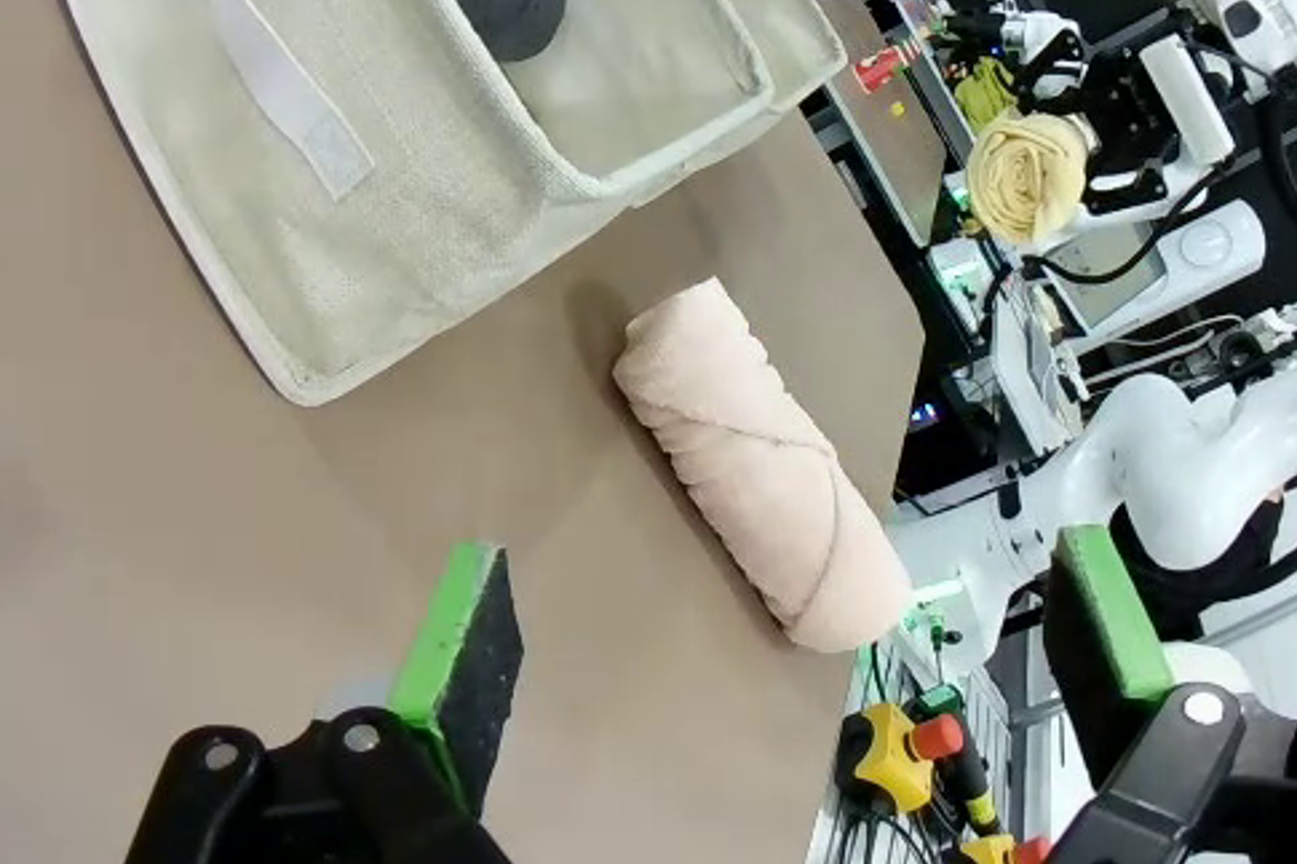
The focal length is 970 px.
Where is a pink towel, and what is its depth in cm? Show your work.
Location: (747, 464)
Edge pixels: (702, 514), (822, 433)
Size in the image = sqrt((822 - 702)^2 + (514 - 433)^2) = 145 px
Actual size: about 7.5 cm
Distance = focal length * actual size / size in the image = 970 * 7.5 / 145 = 50.2 cm
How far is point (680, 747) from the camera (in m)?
0.395
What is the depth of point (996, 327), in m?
2.324
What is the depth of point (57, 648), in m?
0.189
